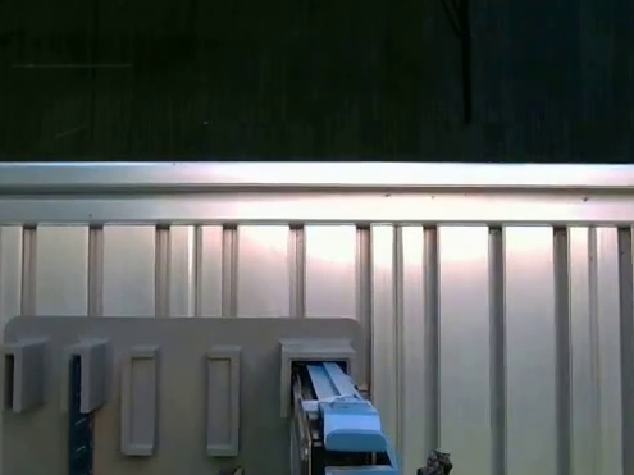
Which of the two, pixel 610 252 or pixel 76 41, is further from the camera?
pixel 76 41

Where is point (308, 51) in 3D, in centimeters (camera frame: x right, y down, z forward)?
(-2.1, -41.3, 115.8)

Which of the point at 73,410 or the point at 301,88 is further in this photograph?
the point at 301,88

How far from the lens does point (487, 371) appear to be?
301 millimetres

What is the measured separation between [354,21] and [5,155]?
2.721ft

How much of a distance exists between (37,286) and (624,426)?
359mm

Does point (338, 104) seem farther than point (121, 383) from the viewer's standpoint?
Yes

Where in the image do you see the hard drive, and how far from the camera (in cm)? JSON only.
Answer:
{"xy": [338, 470], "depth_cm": 13.8}

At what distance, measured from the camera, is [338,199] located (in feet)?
1.007

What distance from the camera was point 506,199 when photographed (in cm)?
31.3

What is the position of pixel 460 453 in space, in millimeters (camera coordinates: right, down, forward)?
(85, 128, 295)

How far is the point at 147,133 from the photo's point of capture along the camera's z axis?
1117 millimetres

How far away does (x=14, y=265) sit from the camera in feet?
0.951

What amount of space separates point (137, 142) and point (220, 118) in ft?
0.624

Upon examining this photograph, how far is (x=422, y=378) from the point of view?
298mm

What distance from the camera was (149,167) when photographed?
30.0cm

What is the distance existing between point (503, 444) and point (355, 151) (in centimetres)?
89.6

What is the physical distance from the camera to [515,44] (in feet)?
3.928
